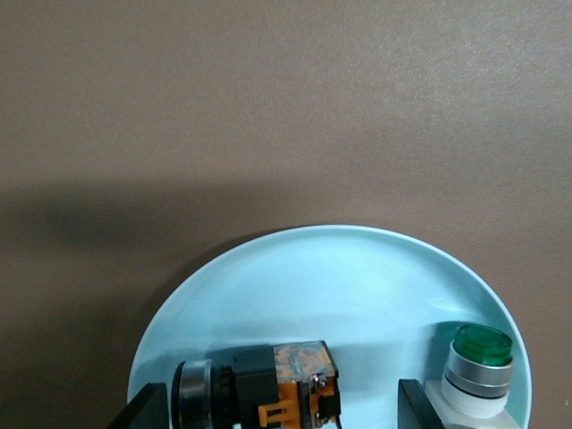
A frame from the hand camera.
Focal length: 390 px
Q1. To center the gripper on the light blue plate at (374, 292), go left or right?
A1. right

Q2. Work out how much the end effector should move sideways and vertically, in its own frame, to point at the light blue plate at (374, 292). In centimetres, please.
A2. right by 4.0, then up by 3.8

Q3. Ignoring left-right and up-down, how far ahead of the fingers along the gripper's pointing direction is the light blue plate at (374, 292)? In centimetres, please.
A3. 1.7

